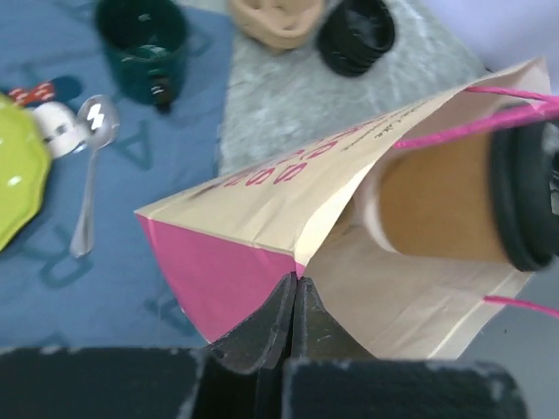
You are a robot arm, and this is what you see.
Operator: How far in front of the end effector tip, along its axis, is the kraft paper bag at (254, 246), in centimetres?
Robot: About 1.4 centimetres along the axis.
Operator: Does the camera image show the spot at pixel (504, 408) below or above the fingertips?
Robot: The spot at pixel (504, 408) appears below the fingertips in the camera image.
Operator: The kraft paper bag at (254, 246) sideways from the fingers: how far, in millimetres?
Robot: Should be 18 millimetres to the left.
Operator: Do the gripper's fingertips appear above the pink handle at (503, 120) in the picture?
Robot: No.
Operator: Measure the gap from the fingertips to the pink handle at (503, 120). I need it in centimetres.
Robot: roughly 12.3 centimetres
